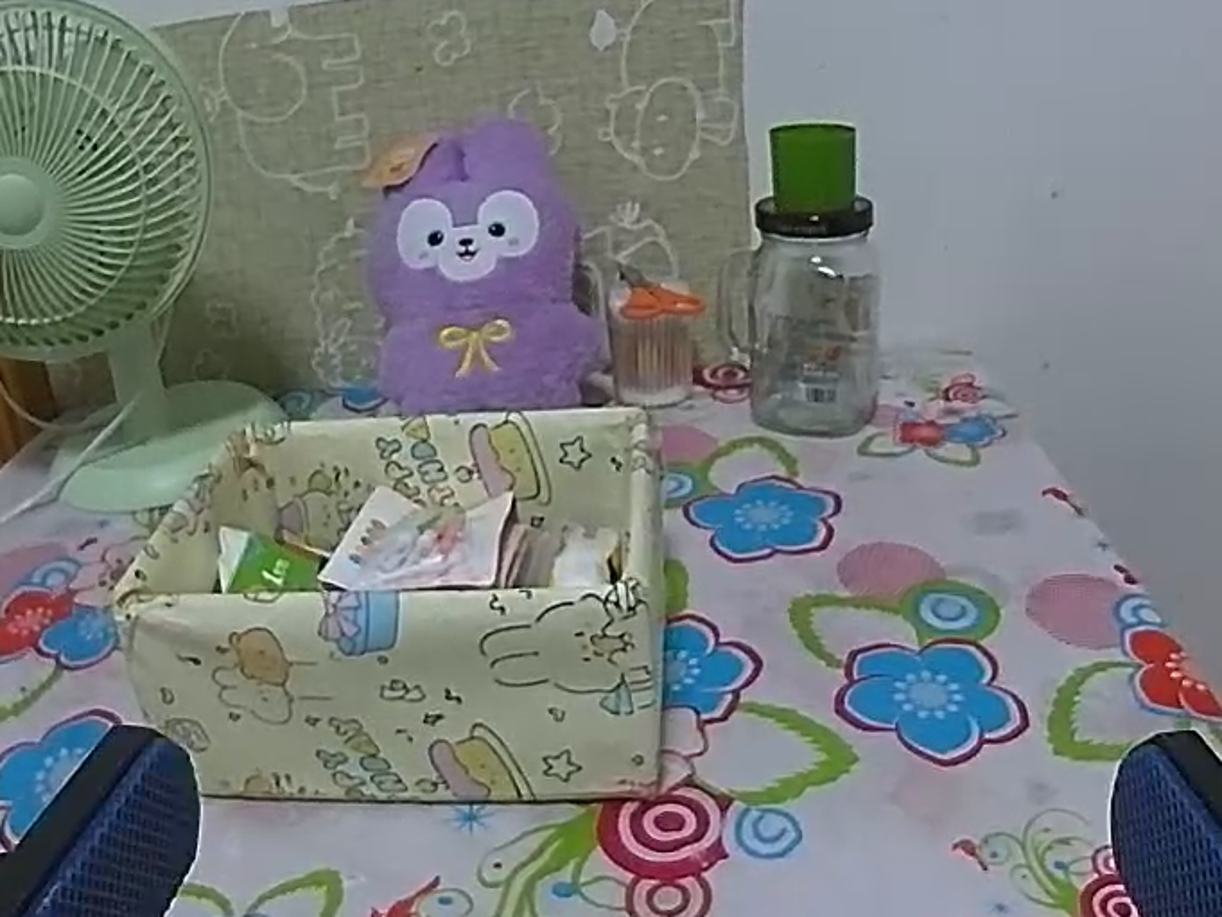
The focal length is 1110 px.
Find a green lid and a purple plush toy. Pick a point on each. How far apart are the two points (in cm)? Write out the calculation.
Green lid: at (815, 162), depth ≈ 63.7 cm
Purple plush toy: at (476, 243), depth ≈ 68.6 cm
Offset in the image plane ≈ 21.1 cm
Depth offset = 68.6 − 63.7 = 4.9 cm
Straight-line distance = √(offset in the image plane² + depth offset²) = √(21.1² + 4.9²) = 21.7 cm
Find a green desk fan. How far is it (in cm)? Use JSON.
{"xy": [36, 185], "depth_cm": 52.3}
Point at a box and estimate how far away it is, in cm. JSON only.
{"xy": [436, 697], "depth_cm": 37.9}
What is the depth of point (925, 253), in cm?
79.4
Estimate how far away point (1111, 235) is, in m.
0.79
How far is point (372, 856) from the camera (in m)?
0.38
